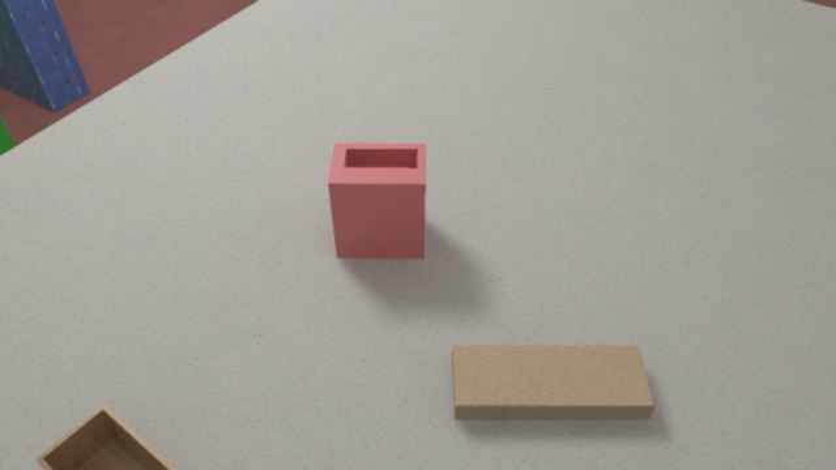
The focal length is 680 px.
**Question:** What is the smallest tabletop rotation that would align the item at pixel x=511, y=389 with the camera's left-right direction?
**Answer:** Around 0°.

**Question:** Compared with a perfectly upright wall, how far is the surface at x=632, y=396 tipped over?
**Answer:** Around 90°.

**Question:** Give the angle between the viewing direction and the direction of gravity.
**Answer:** Around 44°.

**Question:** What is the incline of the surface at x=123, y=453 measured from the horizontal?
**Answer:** Around 0°.

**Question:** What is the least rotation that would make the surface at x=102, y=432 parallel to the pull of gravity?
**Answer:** Around 0°.

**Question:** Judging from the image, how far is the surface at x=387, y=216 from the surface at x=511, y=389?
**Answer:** Around 15.7 cm.

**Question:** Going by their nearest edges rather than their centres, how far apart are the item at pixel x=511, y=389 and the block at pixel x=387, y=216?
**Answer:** Around 9.6 cm.

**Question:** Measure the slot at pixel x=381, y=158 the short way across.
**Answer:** Around 2.2 cm.

